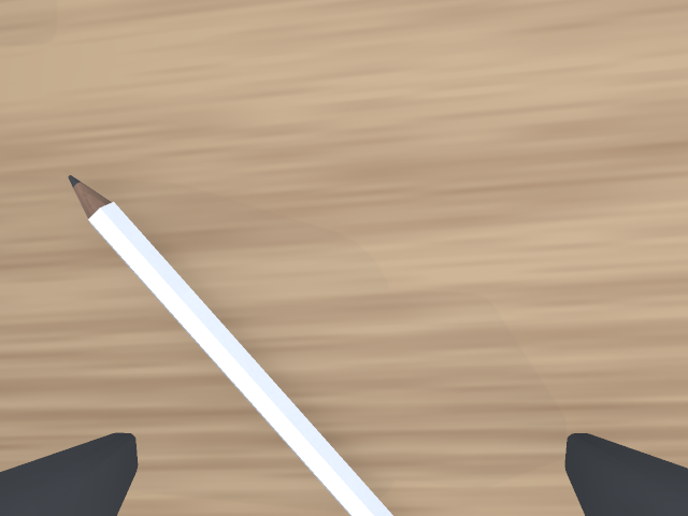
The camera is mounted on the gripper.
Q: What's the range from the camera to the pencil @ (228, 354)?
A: 11.9 cm
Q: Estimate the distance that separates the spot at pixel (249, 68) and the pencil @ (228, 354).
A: 5.8 cm
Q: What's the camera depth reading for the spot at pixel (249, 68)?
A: 11.9 cm
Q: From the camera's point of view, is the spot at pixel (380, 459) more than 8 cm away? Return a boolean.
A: true
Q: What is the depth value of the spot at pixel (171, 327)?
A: 12.8 cm
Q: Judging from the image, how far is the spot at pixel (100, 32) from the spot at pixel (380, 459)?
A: 10.7 cm
